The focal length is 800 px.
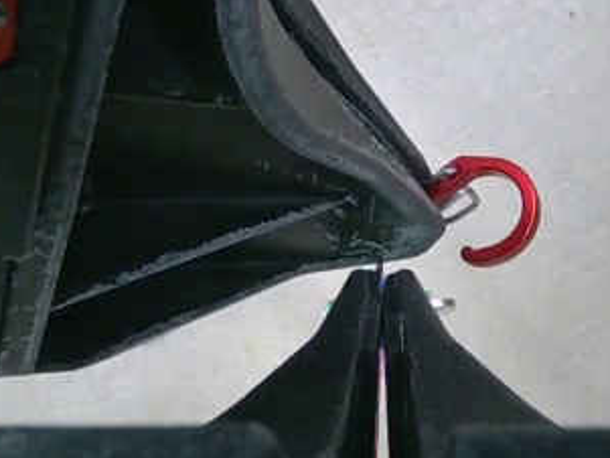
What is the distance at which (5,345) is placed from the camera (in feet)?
0.360

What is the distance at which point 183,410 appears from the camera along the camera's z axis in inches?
11.04

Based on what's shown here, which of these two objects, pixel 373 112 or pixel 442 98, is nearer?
pixel 373 112

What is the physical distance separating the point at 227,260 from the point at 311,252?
0.050 ft

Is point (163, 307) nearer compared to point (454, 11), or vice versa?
point (163, 307)

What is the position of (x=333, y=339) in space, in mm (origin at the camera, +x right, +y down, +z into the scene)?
(4, 15, 107)

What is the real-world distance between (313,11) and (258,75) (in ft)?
0.161

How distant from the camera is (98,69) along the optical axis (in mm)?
67

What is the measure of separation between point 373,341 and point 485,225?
0.170 metres

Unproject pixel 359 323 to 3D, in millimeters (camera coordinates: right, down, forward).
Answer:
(8, 13, 113)

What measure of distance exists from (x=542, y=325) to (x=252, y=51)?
0.208 m

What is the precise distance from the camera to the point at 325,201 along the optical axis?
0.126 m

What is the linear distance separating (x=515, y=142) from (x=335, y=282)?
79 millimetres

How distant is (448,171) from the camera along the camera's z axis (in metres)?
0.158

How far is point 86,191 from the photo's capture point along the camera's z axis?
4.32 inches

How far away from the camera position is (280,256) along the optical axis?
14.0 cm

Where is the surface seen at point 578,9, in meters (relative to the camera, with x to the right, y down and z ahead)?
(0.097, -0.078, 0.272)

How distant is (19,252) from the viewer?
0.077 m

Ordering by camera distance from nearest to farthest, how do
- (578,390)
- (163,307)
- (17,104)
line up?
(17,104) < (163,307) < (578,390)

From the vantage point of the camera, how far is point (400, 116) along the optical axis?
0.280 metres

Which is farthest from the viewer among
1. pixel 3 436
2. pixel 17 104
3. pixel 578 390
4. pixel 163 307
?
pixel 578 390

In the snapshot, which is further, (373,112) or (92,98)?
(373,112)

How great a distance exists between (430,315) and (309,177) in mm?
27
